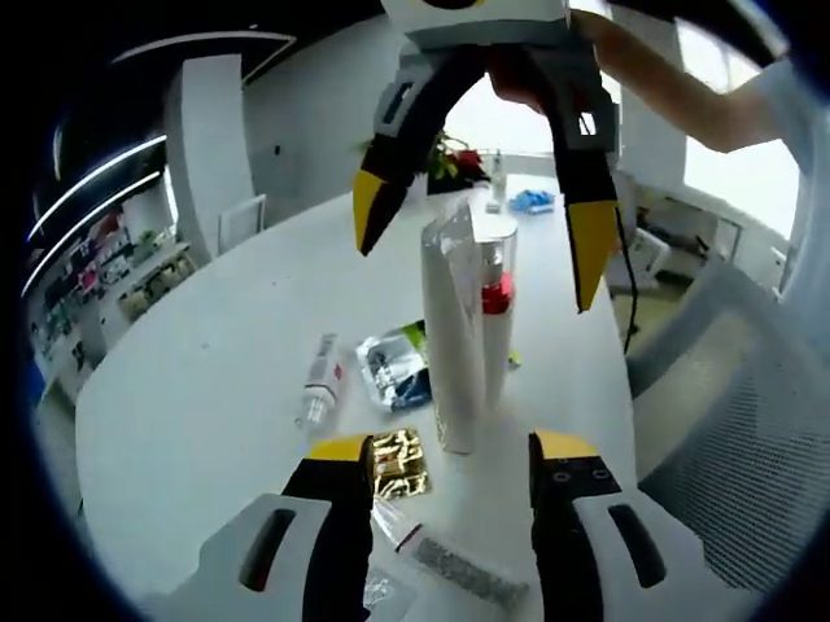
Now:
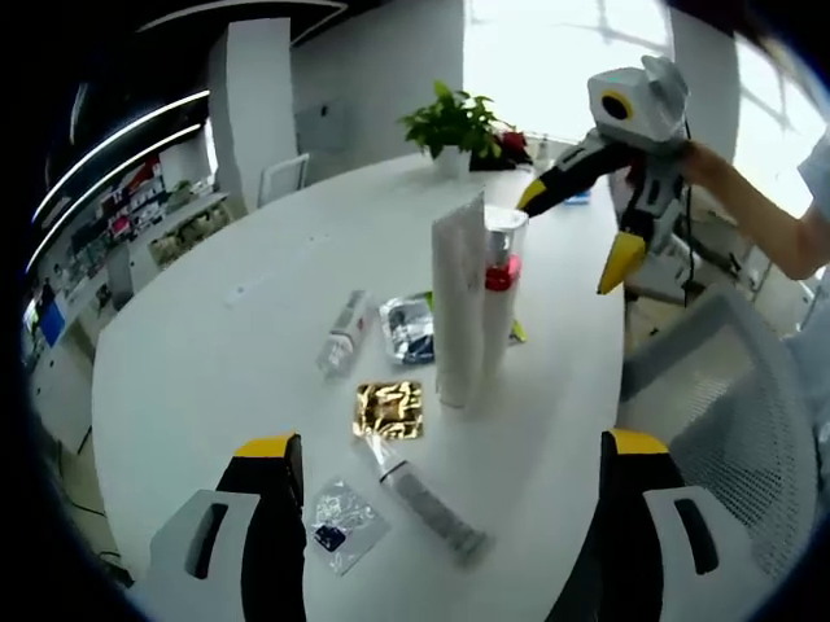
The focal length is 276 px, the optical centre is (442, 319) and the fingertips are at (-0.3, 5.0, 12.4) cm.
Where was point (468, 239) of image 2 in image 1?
[461, 253]
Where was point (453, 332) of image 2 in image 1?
[453, 365]
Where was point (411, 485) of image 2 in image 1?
[433, 549]
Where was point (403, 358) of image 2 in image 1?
[392, 404]
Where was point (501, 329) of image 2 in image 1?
[501, 355]
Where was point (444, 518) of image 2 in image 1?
[479, 579]
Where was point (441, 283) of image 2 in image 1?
[435, 308]
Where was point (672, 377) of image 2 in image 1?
[676, 375]
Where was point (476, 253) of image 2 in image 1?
[470, 269]
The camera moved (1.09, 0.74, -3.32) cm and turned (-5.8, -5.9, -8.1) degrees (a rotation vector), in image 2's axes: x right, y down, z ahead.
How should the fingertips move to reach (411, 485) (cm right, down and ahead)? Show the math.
Same point in image 1: (433, 549)
Lens distortion: too large to triangulate
Depth ≈ 17.0 cm
Right of the camera ≈ -2.2 cm
Down from the camera ≈ 11.8 cm
Offset = (right, down, depth) - fingertips = (-2.2, 11.8, 17.0) - (-0.3, 5.0, 12.4) = (-1.9, 6.8, 4.6) cm
Would closing now pinch that exact spot? no
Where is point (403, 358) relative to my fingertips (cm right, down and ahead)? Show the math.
Same point in image 1: (392, 404)
Lens distortion: too large to triangulate
Depth ≈ 29.3 cm
Right of the camera = (x - centre x) * depth / focal length = (403 - 442) * 29.3 / 276 = -4.1 cm
Down from the camera = (y - centre y) * depth / focal length = (358 - 319) * 29.3 / 276 = 4.1 cm
Offset = (right, down, depth) - fingertips = (-4.1, 4.1, 29.3) - (-0.3, 5.0, 12.4) = (-3.8, -0.9, 16.9) cm
Would closing now pinch that exact spot? no
